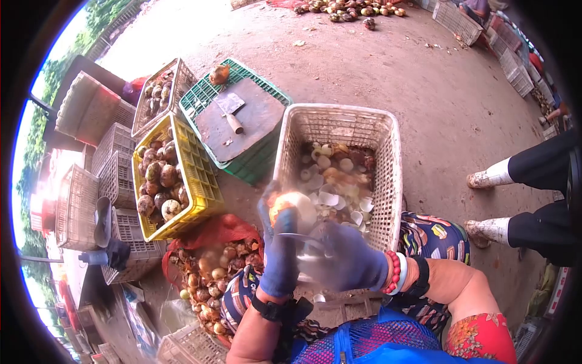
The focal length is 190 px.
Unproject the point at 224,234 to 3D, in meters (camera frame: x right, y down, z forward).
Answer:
(-0.308, 0.167, 0.737)

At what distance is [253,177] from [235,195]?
177mm

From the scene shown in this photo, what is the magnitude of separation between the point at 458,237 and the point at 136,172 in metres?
1.212

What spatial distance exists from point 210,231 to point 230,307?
49.0 cm

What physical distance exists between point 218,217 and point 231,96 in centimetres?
49.5

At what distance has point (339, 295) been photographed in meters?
0.710

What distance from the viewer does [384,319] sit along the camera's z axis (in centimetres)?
25.2

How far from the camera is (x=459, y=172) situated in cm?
68.9

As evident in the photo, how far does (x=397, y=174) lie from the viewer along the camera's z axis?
47.7cm

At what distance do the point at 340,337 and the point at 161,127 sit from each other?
1.087m

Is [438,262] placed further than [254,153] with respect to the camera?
No

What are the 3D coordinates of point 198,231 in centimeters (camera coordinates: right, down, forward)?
(-42.7, 16.1, 72.0)

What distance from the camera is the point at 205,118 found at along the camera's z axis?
0.622m

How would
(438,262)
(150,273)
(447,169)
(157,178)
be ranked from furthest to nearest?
(150,273), (447,169), (157,178), (438,262)

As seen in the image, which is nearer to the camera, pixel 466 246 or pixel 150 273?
pixel 466 246

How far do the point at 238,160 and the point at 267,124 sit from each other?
0.499 ft

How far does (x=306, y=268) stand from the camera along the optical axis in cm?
24.5

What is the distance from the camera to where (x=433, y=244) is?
0.289 m

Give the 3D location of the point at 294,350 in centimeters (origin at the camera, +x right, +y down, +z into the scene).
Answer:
(-0.5, 33.6, 29.8)

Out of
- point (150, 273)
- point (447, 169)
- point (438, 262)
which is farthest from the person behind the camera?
point (150, 273)

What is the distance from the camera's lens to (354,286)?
8.76 inches

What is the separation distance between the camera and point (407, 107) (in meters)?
0.785

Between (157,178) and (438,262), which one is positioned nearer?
(438,262)
